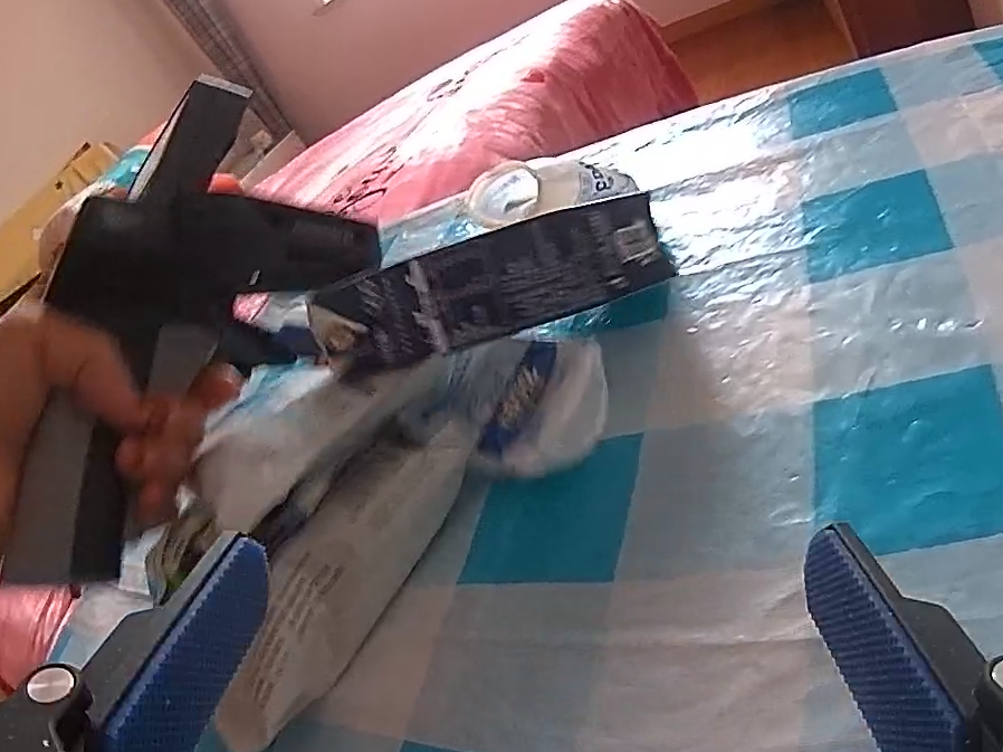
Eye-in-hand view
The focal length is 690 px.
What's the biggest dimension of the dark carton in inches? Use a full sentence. Based on the photo, the length of the dark carton is estimated at 5.6 inches.
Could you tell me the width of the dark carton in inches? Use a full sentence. To fit around the dark carton, the fingers should spread 1.5 inches.
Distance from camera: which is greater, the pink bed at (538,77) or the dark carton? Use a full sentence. Of the pink bed and the dark carton, the one with the larger depth is the pink bed.
